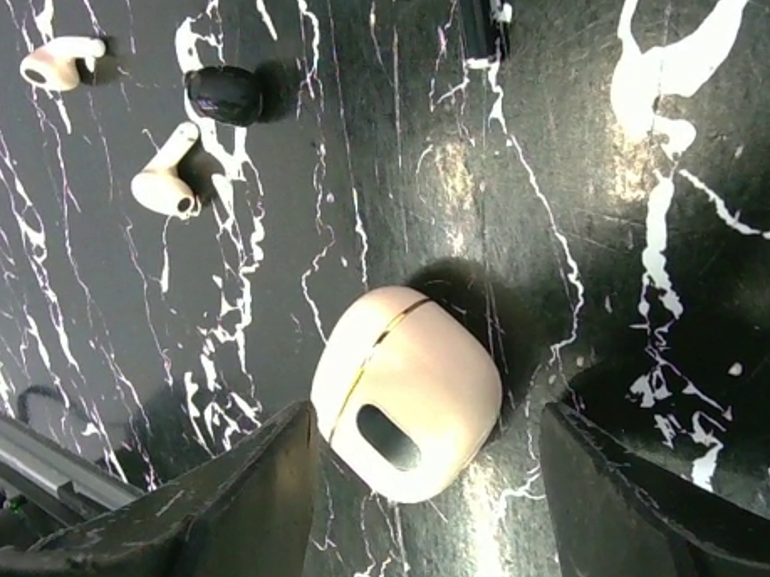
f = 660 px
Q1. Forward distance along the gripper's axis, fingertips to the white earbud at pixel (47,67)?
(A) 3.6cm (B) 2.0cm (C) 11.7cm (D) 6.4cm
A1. C

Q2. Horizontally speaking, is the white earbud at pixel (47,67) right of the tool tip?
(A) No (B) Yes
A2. A

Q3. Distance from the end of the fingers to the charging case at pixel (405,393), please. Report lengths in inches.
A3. 0.3in.

